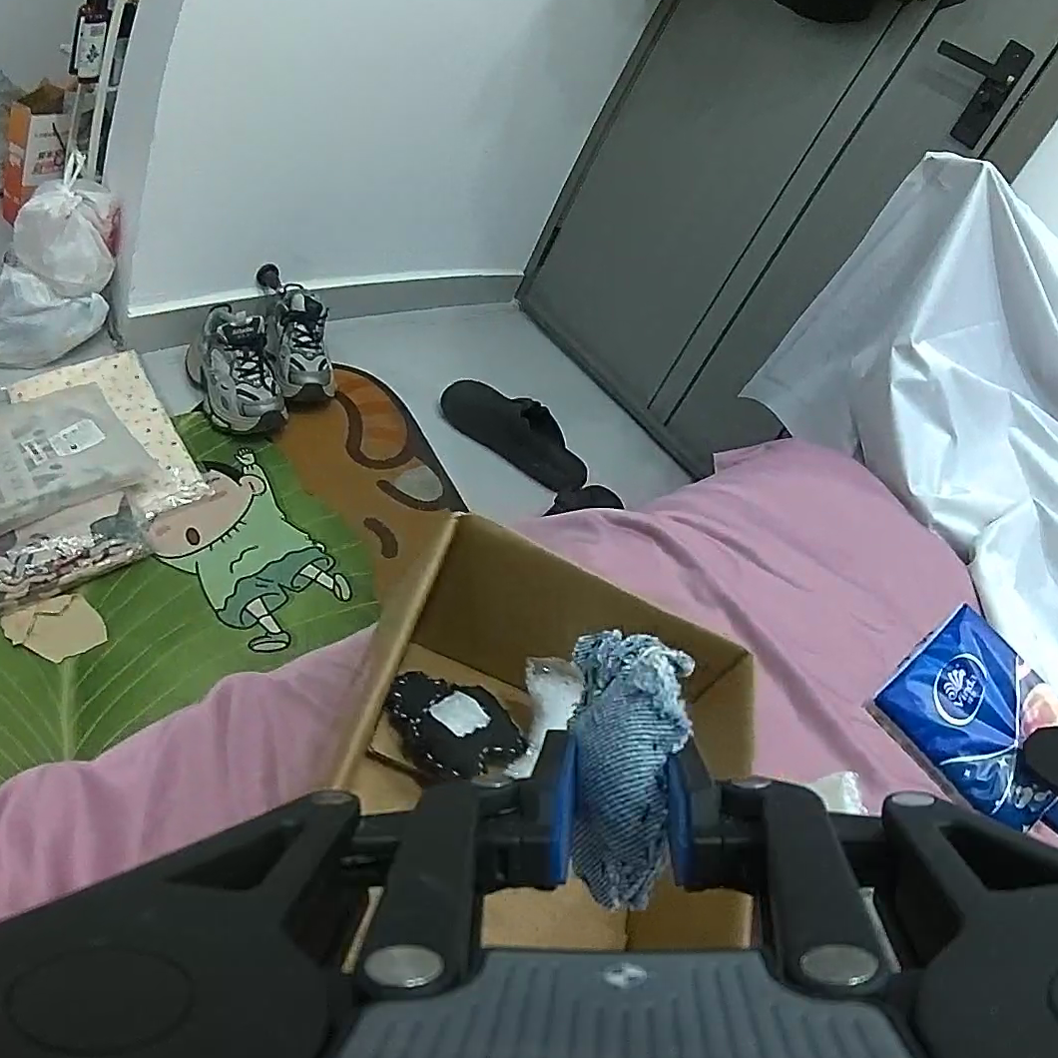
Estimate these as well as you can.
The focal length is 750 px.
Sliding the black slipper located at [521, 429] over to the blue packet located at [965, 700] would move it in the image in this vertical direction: down.
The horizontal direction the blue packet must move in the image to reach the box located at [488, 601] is left.
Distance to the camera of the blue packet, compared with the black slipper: closer.
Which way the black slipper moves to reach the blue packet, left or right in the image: right.
